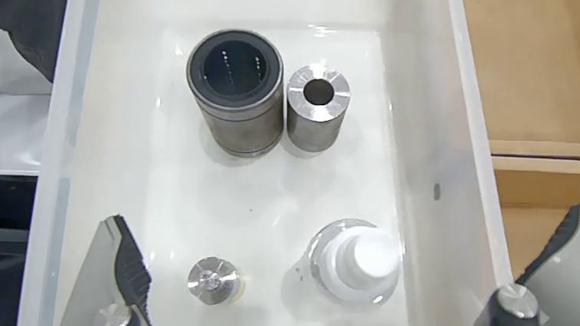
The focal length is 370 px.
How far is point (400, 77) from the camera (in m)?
0.27
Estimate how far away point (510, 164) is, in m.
0.20
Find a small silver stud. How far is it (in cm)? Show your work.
Location: (211, 278)
Edges: (208, 258), (219, 304)
Apparent size = sqrt((219 - 208)^2 + (304 - 258)^2) = 47 px
True size: about 2.5 cm
Depth = focal length * true size / apparent size = 370 * 2.5 / 47 = 19.7 cm
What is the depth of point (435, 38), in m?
0.21
